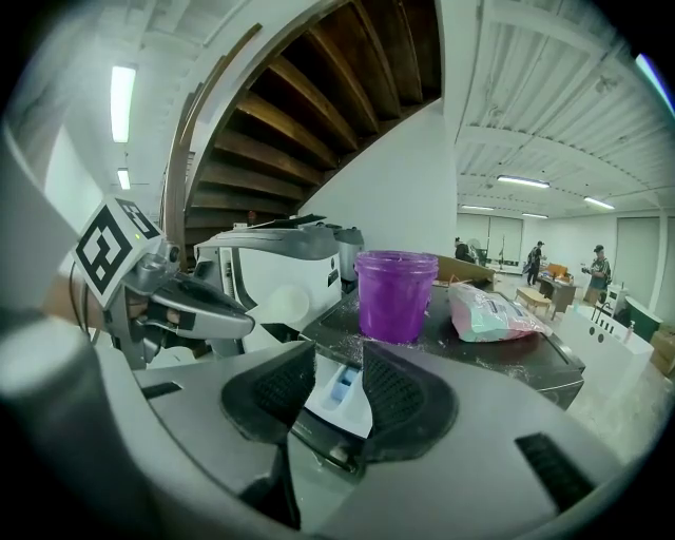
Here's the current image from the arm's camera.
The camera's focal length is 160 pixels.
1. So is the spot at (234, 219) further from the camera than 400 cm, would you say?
no
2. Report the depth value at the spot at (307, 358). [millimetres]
Depth: 94 mm.
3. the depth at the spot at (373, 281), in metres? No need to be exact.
The depth is 0.28 m.
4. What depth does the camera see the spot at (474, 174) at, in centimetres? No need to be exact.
265 cm from the camera.
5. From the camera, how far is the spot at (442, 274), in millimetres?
It's about 1026 mm away.
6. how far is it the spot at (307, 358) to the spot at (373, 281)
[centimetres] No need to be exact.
Somewhere around 20 cm.
